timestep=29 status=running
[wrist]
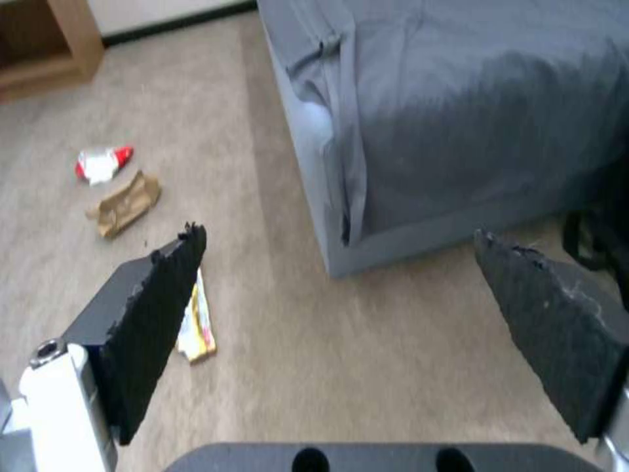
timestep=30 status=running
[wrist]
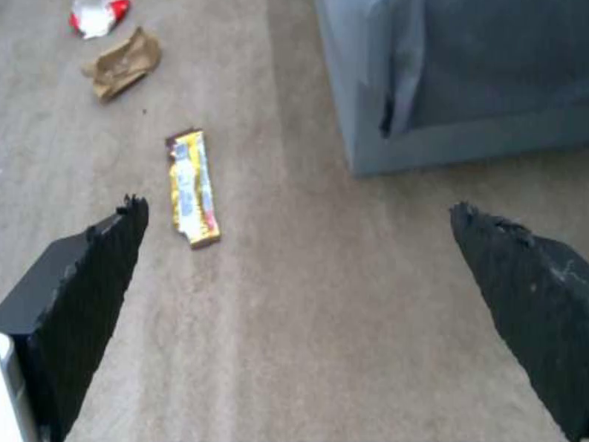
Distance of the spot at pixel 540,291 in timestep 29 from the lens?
Around 9.2 centimetres.
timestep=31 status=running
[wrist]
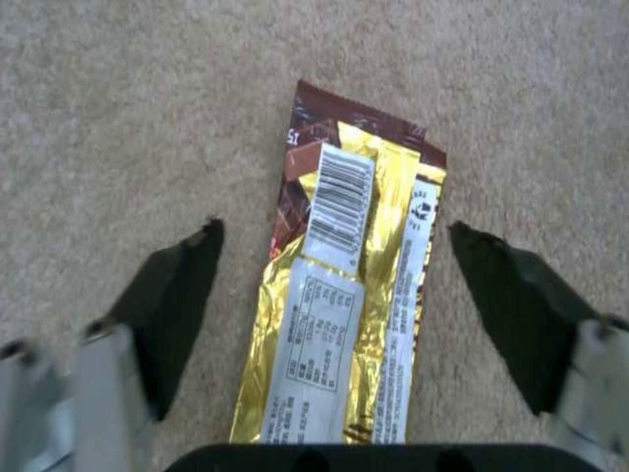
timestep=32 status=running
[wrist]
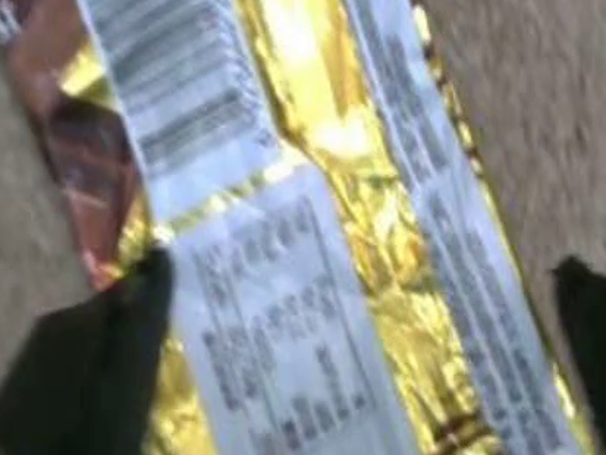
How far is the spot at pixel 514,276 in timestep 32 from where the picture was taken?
Around 14.2 centimetres.
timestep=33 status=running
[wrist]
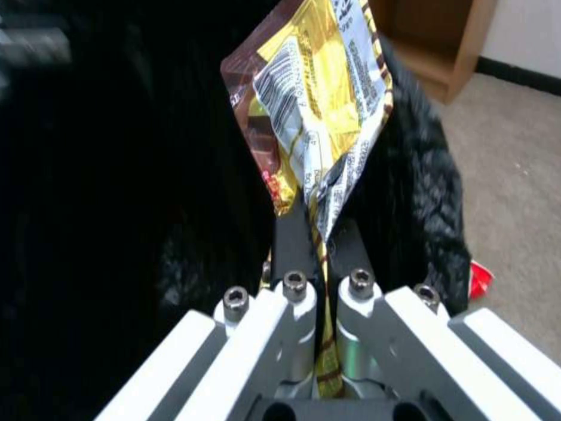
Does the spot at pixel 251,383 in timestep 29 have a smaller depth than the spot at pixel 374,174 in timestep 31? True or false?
False.
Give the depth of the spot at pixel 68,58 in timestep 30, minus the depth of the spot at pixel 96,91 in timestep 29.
-45.0 centimetres.
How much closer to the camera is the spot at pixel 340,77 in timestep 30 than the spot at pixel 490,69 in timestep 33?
56.2 centimetres.
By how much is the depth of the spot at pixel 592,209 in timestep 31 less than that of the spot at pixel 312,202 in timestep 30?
45.9 centimetres.
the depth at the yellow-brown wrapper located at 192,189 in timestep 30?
Around 66.3 centimetres.
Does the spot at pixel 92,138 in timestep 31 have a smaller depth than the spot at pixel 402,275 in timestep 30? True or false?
True.
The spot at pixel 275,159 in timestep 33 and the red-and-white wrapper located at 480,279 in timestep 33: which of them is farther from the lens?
The red-and-white wrapper located at 480,279 in timestep 33.
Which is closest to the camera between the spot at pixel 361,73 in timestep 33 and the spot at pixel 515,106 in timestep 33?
The spot at pixel 361,73 in timestep 33.
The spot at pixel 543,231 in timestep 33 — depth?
Around 67.8 centimetres.
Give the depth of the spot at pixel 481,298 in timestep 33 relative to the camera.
Around 56.7 centimetres.
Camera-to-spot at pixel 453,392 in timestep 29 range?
Around 52.1 centimetres.
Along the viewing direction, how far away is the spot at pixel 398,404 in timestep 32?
Around 13.2 centimetres.
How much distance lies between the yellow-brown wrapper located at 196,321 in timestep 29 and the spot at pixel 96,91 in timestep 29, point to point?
Around 116.7 centimetres.
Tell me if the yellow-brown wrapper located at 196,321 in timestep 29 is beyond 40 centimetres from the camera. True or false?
True.
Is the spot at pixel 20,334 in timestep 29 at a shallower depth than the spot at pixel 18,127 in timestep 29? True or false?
True.
